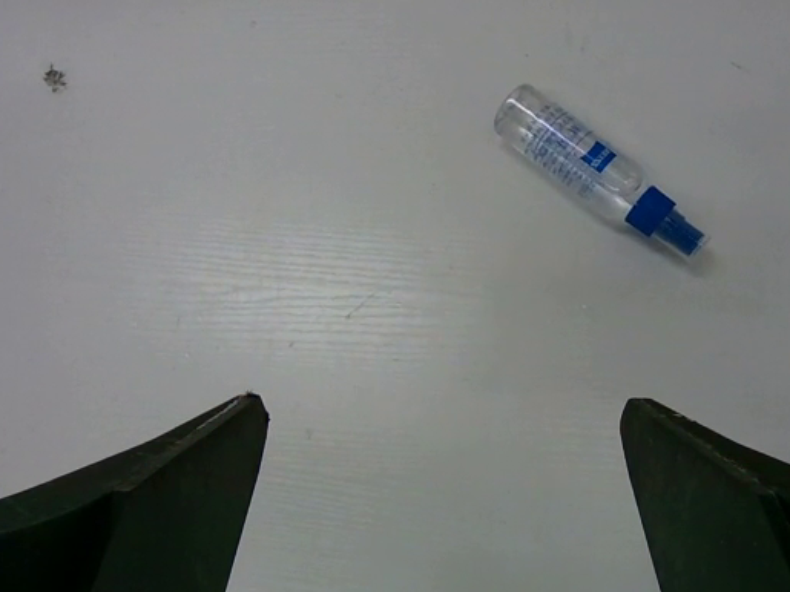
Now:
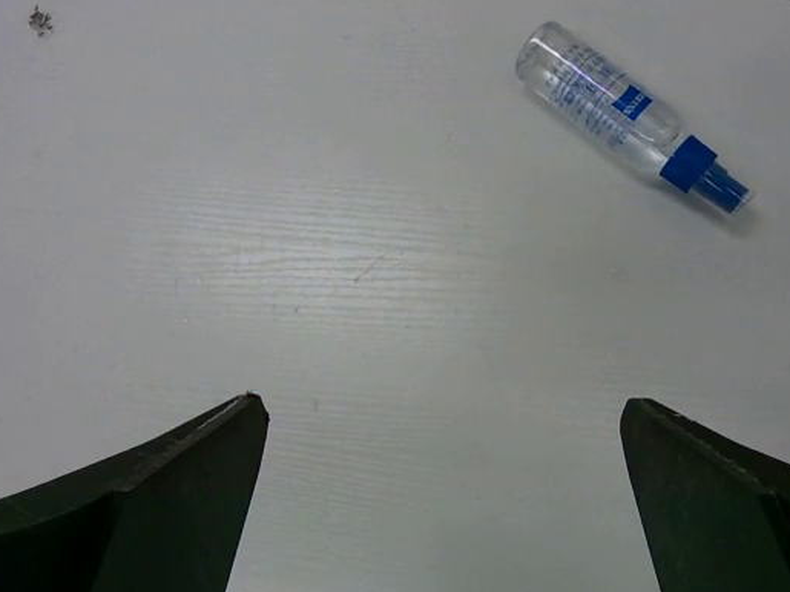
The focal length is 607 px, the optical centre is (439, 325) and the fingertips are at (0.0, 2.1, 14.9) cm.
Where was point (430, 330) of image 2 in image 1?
[417, 363]
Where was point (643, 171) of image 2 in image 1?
[610, 217]
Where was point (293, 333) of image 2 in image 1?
[288, 367]
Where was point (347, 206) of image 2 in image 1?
[339, 248]
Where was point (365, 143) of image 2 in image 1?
[356, 191]
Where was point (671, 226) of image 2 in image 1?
[636, 266]
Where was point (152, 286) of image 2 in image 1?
[155, 322]
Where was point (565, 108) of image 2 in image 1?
[539, 160]
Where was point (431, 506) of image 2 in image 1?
[420, 529]
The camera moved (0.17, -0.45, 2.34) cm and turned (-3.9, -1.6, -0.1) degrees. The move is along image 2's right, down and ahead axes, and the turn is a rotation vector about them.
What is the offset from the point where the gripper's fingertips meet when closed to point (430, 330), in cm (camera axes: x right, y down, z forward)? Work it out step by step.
Same point in image 1: (417, 363)
Lens distortion: small
With the camera's turn undone = (417, 363) rotated by (3.9, 1.6, 0.1) degrees = (434, 322)
Disparity in y = 322 - 330 = -8 px, too small to triangulate
Depth by eye ~ 30.2 cm
Right of the camera = (x - centre x) * depth / focal length = (430 - 439) * 30.2 / 607 = -0.4 cm
Down from the camera = (y - centre y) * depth / focal length = (330 - 325) * 30.2 / 607 = 0.2 cm
From the fingertips = (right, down, depth) - fingertips = (-0.4, 0.2, 30.2) - (0.0, 2.1, 14.9) = (-0.4, -1.9, 15.3) cm
Between the fingers? no
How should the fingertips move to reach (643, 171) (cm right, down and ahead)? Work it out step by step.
Same point in image 1: (610, 217)
Lens distortion: small
With the camera's turn undone = (610, 217) rotated by (3.9, 1.6, 0.1) degrees = (631, 173)
Disparity in x = 631 - 643 = -12 px
Pixels from centre = 631 - 439 = 192 px
Depth = (focal length * move right - pixels from centre * move ahead) / disparity = (607 * 0.17 - 192 * 2.34) / (-12) = (103.19 - 449.28) / (-12) = -346.09 / (-12) = 28.8 cm
Right of the camera ~ 9.8 cm
Down from the camera ~ -7.4 cm
From the fingertips = (right, down, depth) - fingertips = (9.8, -7.4, 28.8) - (0.0, 2.1, 14.9) = (9.8, -9.5, 13.9) cm
Between the fingers? no
